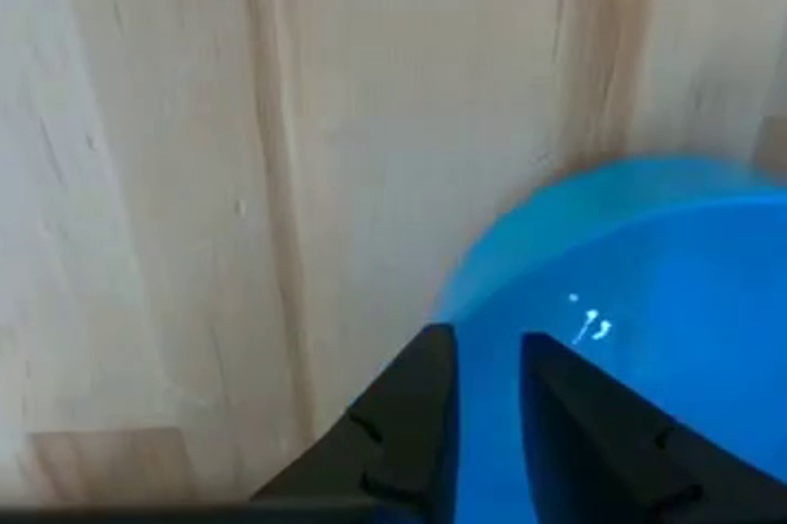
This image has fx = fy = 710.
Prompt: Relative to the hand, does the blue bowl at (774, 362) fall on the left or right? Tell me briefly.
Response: Horizontally, the blue bowl at (774, 362) is offset from the gripper to the right.

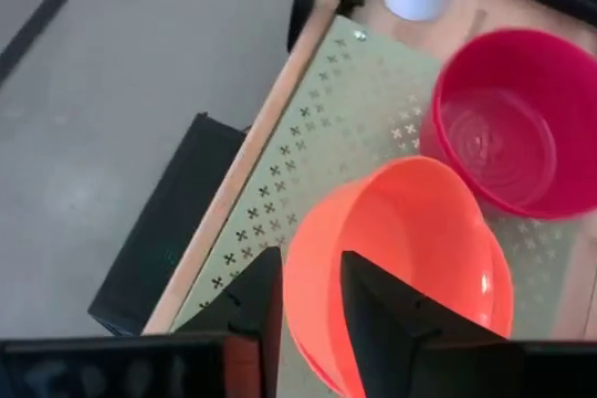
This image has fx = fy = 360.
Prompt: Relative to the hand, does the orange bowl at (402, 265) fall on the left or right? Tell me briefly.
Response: Horizontally, the orange bowl at (402, 265) is offset from the gripper to the right.

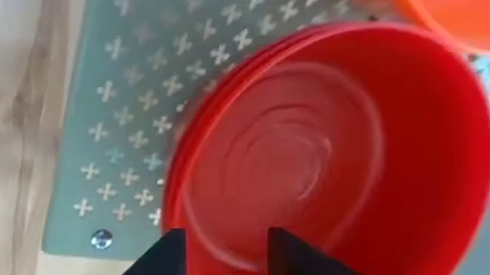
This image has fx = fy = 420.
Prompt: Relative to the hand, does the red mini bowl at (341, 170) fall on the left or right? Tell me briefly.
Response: Horizontally, the red mini bowl at (341, 170) is offset from the gripper to the right.

